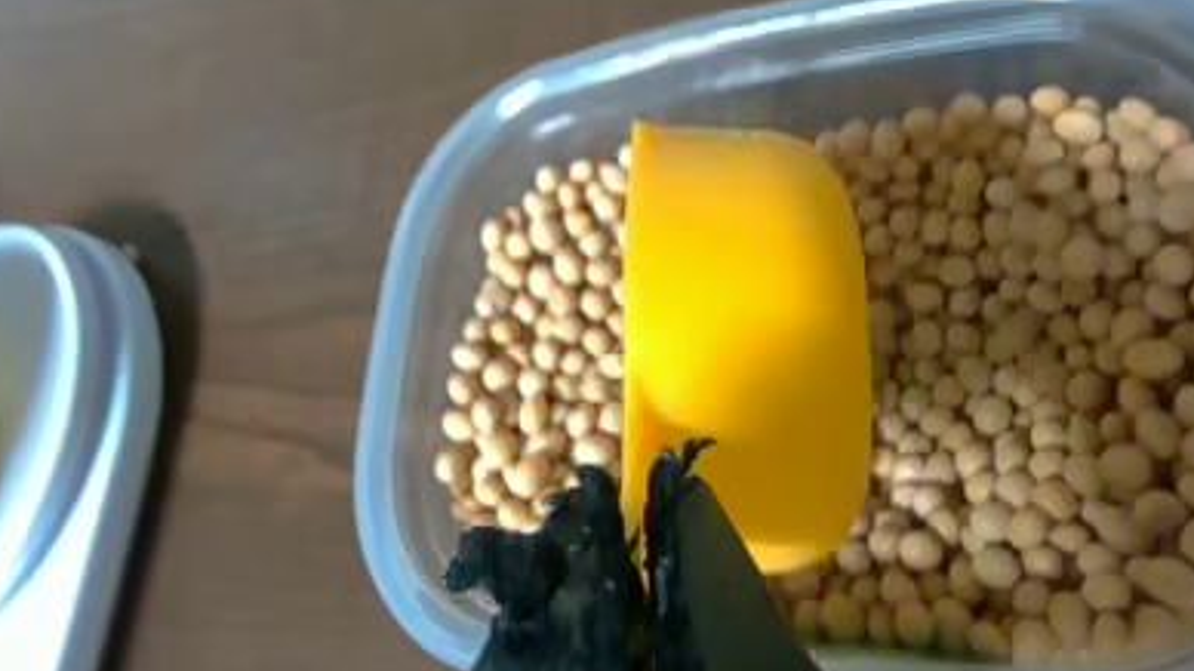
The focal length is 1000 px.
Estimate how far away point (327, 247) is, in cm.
32.4
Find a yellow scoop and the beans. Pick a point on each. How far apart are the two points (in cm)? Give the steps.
Yellow scoop: at (746, 343), depth ≈ 12.2 cm
Beans: at (1050, 358), depth ≈ 16.9 cm
Gap in the image plane ≈ 5.9 cm
Depth gap = 16.9 − 12.2 = 4.7 cm
Total distance = √(gap in the image plane² + depth gap²) = √(5.9² + 4.7²) = 7.5 cm
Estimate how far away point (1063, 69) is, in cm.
16.9
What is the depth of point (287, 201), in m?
0.342
